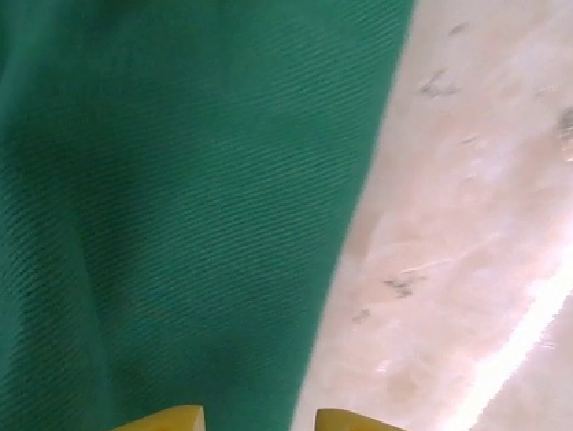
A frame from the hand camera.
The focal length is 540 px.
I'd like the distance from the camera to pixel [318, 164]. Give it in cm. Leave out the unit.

14.2

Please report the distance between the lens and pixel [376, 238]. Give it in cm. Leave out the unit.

15.9

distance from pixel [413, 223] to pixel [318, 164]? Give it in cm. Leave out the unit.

3.5

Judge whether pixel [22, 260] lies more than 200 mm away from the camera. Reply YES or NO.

NO

